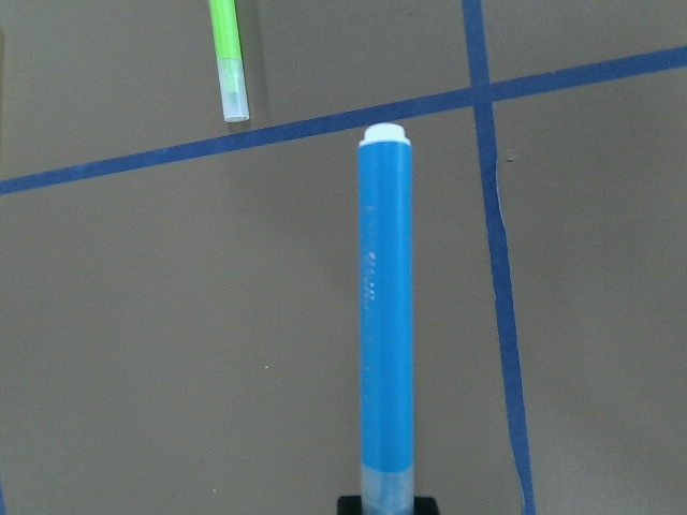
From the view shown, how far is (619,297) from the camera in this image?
0.27 meters

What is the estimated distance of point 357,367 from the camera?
30.6 centimetres

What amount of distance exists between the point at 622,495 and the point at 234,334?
0.811ft

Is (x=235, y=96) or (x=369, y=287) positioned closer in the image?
(x=369, y=287)

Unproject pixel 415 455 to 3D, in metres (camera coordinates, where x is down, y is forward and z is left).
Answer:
(0.122, 0.303, -0.044)

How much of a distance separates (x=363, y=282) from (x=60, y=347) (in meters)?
0.32

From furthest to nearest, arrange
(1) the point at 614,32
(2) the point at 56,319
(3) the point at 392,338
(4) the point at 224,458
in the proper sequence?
(2) the point at 56,319 > (4) the point at 224,458 > (1) the point at 614,32 > (3) the point at 392,338

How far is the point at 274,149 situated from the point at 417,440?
0.653 ft

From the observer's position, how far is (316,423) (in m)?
0.32

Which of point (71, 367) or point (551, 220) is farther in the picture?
point (71, 367)

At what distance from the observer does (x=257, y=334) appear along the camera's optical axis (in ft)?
1.05

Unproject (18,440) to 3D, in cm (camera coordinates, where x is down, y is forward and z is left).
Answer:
(14.2, 37.8, 25.0)

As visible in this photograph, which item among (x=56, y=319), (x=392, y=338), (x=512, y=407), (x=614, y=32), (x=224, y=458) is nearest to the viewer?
(x=392, y=338)

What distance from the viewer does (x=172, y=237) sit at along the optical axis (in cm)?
33.0

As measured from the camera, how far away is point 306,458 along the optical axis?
1.053 ft

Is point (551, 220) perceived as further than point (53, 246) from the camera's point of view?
No

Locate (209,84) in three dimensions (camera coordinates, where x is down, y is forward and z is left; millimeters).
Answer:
(-109, 313, 85)

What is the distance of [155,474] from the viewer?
0.35 meters

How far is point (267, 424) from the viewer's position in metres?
0.33

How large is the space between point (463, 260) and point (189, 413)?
211 millimetres

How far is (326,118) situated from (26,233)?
238 mm

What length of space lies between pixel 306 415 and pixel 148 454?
0.409ft

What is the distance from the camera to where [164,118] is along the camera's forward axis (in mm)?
323
